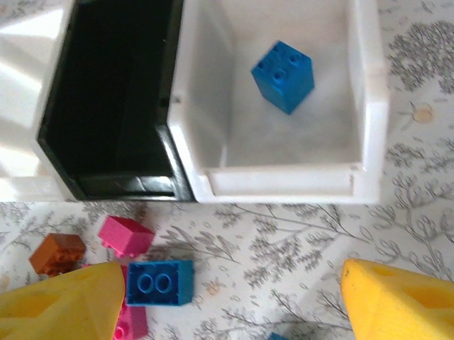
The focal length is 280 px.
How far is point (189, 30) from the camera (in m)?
0.188
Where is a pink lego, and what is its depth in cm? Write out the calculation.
Pixel: (122, 234)
Edge pixels: (104, 225), (146, 251)
Size in the image = sqrt((146 - 104)^2 + (251 - 225)^2) = 49 px
Physical size: about 4.2 cm
Distance = focal length * physical size / size in the image = 280 * 4.2 / 49 = 24.0 cm
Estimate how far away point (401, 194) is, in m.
0.185
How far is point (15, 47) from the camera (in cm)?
29.3
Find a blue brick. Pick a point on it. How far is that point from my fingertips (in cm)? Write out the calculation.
Where the fingertips would meet: at (232, 275), depth: about 9.3 cm
Blue brick: at (163, 282), depth: about 20.8 cm
Forward = object depth - fingertip depth = 20.8 - 9.3 = 11.5 cm
Right of the fingertips: about -5.1 cm
Down from the fingertips: about 5.0 cm
Straight-line distance = sqrt(forward^2 + right^2 + down^2) = sqrt(11.5^2 + (-5.1)^2 + 5.0^2) = 13.5 cm
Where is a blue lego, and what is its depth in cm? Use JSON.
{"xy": [282, 74], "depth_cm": 19.4}
